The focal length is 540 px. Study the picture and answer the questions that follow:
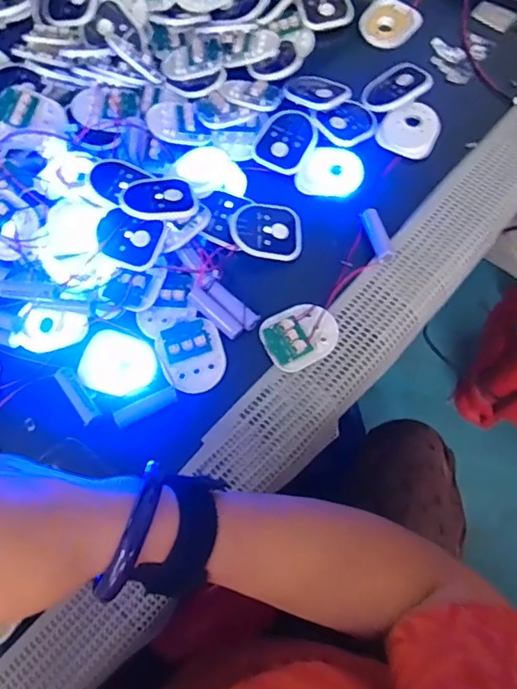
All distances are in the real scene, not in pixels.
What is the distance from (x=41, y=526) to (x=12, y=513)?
0.045ft

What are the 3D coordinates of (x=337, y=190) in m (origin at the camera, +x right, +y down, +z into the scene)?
(0.069, -0.135, 0.475)

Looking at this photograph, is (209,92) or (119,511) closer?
(119,511)

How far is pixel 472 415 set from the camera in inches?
42.89

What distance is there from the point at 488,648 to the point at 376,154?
397mm

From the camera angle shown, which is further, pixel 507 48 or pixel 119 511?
pixel 507 48

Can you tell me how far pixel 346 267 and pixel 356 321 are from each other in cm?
4.8

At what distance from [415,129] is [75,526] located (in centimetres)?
43.4

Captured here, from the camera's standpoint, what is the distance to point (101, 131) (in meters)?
0.471

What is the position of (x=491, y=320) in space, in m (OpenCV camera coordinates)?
(0.464, -0.046, 1.068)

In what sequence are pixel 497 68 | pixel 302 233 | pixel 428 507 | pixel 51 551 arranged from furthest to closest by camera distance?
pixel 428 507 → pixel 497 68 → pixel 302 233 → pixel 51 551

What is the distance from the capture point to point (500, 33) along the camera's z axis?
0.532 meters

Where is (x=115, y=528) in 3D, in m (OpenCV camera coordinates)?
(-0.066, 0.085, 0.244)

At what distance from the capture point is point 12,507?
9.16 inches

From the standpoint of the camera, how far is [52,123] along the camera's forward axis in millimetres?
481

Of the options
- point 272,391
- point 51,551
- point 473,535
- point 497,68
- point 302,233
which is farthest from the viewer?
point 473,535

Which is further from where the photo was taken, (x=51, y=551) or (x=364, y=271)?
(x=364, y=271)

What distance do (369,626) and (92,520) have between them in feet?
0.548

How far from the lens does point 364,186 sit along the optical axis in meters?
0.479

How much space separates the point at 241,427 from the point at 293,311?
0.331 feet

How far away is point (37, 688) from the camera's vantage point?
1.121ft

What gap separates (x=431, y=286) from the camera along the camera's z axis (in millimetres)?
436

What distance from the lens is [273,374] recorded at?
415 millimetres
